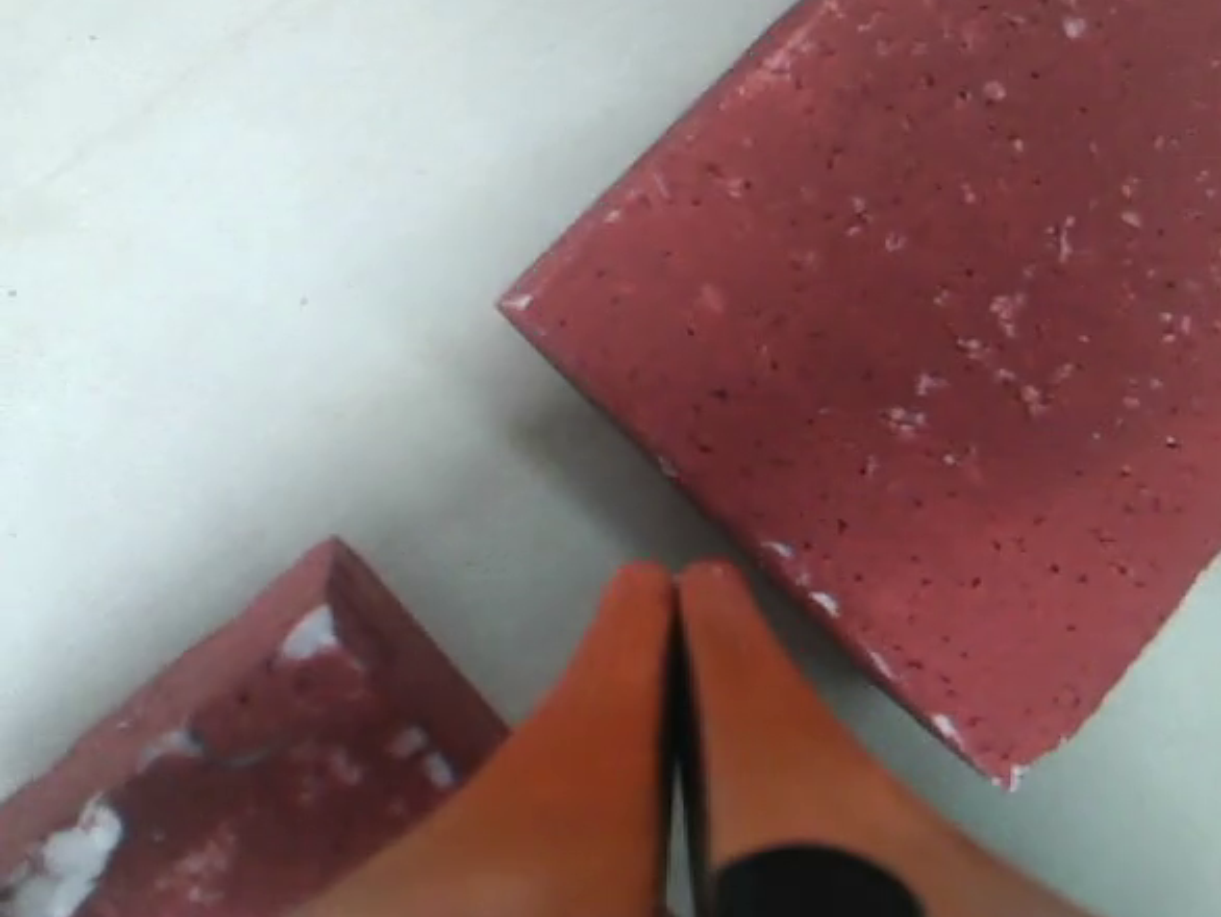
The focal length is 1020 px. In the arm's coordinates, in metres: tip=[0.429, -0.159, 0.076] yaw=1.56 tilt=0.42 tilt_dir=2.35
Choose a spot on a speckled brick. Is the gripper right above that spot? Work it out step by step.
Speckled brick: at (955, 303)
Where the gripper would land: (542, 508)
Gap right in the picture: about 0.056 m
Gap up in the picture: about 0.040 m
Picture right, in the arm's axes = (cos(yaw), sin(yaw)) = (cos(1.56), sin(1.56)) = (0.011, 1.000)
Picture up, in the arm's axes = (-sin(yaw), cos(yaw)) = (-1.000, 0.011)
Move = gap right * picture right + gap up * picture up = 0.056 * (0.011, 1.000) + 0.040 * (-1.000, 0.011) = (-0.039, 0.056) m
New position = tip + move = (0.429, -0.159) + (-0.039, 0.056) = (0.390, -0.103) m
Length of the move = sqrt((-0.039)^2 + 0.056^2) = 0.068 m
Lined up (within 0.02 m)? 0.068 >= 0.02, so no
